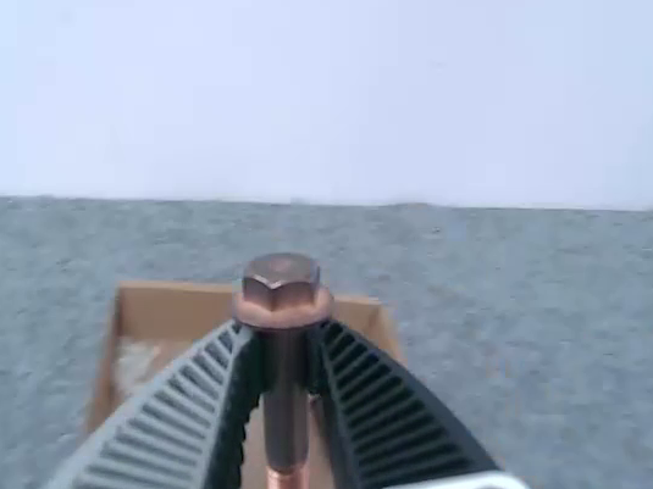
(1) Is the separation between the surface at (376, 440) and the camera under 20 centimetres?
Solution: Yes.
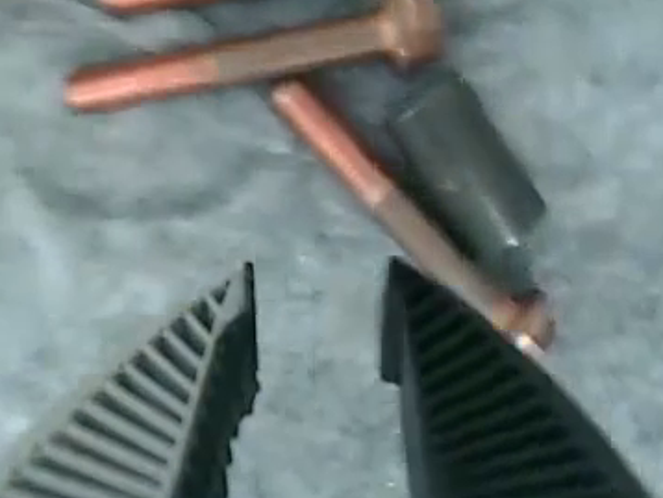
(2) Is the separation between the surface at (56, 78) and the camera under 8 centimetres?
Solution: No.
